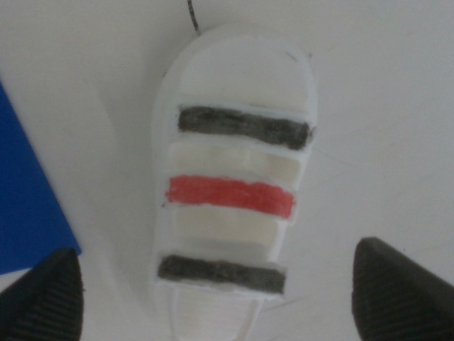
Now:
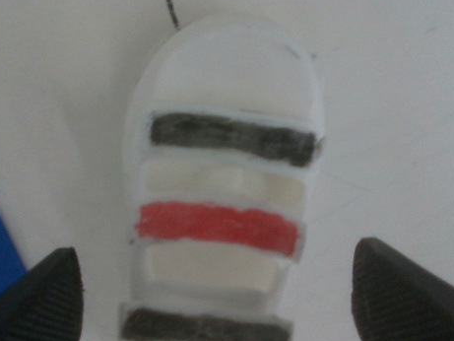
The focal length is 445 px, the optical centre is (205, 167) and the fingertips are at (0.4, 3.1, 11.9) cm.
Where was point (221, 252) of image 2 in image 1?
[233, 215]
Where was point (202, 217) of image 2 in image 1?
[219, 188]
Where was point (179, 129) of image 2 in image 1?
[201, 119]
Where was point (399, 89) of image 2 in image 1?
[381, 83]
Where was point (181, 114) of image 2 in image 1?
[203, 107]
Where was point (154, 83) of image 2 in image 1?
[179, 79]
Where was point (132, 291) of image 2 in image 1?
[163, 242]
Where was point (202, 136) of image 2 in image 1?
[219, 125]
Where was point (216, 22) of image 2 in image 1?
[230, 31]
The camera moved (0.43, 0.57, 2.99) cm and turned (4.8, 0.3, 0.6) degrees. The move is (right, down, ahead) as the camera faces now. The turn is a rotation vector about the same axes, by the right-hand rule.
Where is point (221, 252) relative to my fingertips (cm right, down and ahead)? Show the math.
Match in image 1: (233, 215)
Lens distortion: small
With the camera's turn undone = (233, 215) rotated by (-4.8, -0.3, -0.6) degrees = (232, 253)
Shift in x = 232 - 221 = 11 px
Pixels from centre = 232 - 205 = 27 px
Depth = (focal length * move right - pixels from centre * move ahead) / shift = (445 * 0.43 - 27 * 2.99) / 11 = (191.35 - 80.73) / 11 = 110.62 / 11 = 10.1 cm
Right of the camera = (x - centre x) * depth / focal length = (221 - 205) * 10.1 / 445 = 0.4 cm
Down from the camera = (y - centre y) * depth / focal length = (252 - 167) * 10.1 / 445 = 1.9 cm
From the fingertips = (right, down, depth) - fingertips = (0.4, 1.9, 10.1) - (0.4, 3.1, 11.9) = (0.0, -1.2, -1.8) cm
If I closed now, would that point be between the fingertips? no
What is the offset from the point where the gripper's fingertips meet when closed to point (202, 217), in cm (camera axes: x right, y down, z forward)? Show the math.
Match in image 1: (219, 188)
Lens distortion: small
With the camera's turn undone = (219, 188) rotated by (-4.8, -0.3, -0.6) degrees = (217, 225)
Shift in x = 217 - 202 = 15 px
Pixels from centre = 217 - 205 = 12 px
Depth = (focal length * move right - pixels from centre * move ahead) / shift = (445 * 0.43 - 12 * 2.99) / 15 = (191.35 - 35.88) / 15 = 155.47 / 15 = 10.4 cm
Right of the camera = (x - centre x) * depth / focal length = (202 - 205) * 10.4 / 445 = -0.1 cm
Down from the camera = (y - centre y) * depth / focal length = (217 - 167) * 10.4 / 445 = 1.2 cm
From the fingertips = (right, down, depth) - fingertips = (-0.1, 1.2, 10.4) - (0.4, 3.1, 11.9) = (-0.5, -1.9, -1.5) cm
If I closed now, would that point be between the fingertips? no
